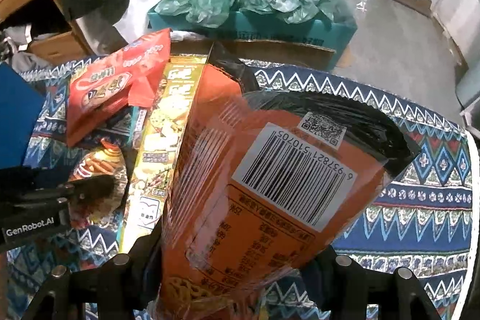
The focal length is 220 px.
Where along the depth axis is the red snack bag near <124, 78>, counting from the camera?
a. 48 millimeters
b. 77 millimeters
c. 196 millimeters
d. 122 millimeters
c. 196 millimeters
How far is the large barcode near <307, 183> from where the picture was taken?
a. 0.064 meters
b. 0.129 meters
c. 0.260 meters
a. 0.064 meters
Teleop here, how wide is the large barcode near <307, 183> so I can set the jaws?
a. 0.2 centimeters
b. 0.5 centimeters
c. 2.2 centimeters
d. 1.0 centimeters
c. 2.2 centimeters
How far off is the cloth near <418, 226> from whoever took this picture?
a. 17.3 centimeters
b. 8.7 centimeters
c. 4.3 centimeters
a. 17.3 centimeters
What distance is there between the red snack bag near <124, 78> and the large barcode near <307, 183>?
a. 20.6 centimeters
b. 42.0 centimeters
a. 20.6 centimeters
